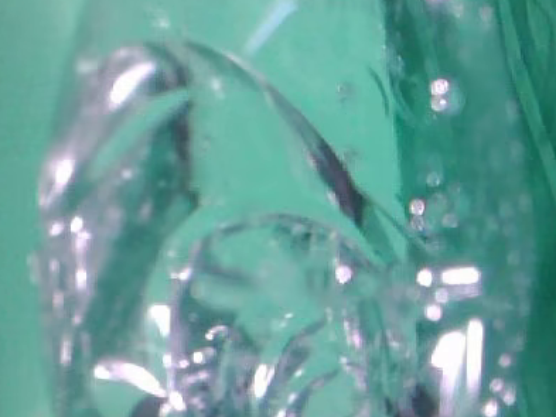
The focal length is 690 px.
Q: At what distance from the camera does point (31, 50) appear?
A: about 0.209 meters
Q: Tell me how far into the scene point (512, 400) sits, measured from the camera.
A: about 0.367 meters
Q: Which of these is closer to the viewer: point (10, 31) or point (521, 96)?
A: point (10, 31)
